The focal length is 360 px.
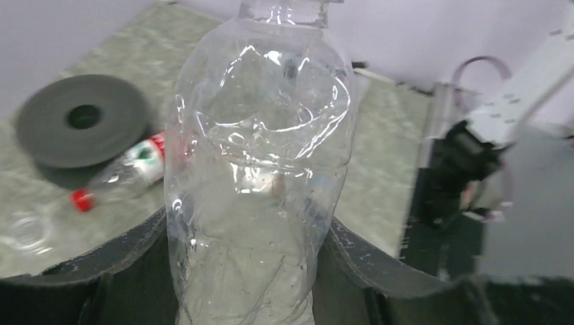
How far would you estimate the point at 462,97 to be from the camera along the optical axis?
2.698 feet

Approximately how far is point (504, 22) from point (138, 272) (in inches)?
32.31

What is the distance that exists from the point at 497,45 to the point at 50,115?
0.83 meters

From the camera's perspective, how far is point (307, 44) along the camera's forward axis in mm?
94

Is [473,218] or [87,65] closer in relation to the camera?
[473,218]

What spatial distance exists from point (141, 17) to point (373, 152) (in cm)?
62.5

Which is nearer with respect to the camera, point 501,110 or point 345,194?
point 501,110

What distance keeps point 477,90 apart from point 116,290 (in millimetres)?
910

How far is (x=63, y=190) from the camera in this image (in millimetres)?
537

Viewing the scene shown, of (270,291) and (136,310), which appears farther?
(270,291)

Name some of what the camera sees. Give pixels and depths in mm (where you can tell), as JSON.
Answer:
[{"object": "red-label bottle", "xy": [131, 165], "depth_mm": 525}, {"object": "plain clear bottle", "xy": [259, 169]}, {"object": "dark grey disc", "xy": [81, 120], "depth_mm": 566}]

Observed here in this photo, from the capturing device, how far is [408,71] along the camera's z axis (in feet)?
2.78

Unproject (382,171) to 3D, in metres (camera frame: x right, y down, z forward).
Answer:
(0.170, 0.017, 0.660)

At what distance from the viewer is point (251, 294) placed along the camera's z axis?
99 millimetres

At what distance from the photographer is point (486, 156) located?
1.724 ft

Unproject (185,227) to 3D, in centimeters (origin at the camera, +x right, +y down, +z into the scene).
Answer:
(-2.8, 1.8, 9.8)

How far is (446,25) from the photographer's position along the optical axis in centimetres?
74.3

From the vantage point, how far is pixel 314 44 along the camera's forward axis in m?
0.10
